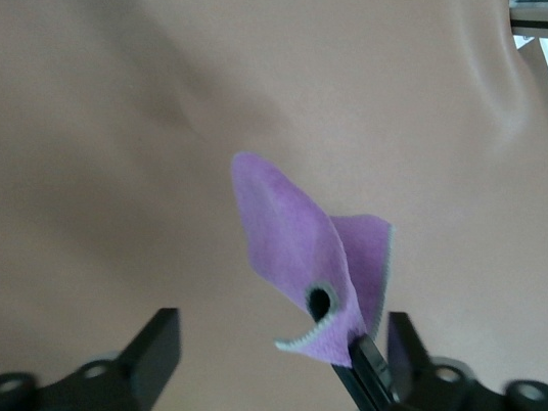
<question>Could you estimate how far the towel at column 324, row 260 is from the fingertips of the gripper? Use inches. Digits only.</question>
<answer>1.8</answer>
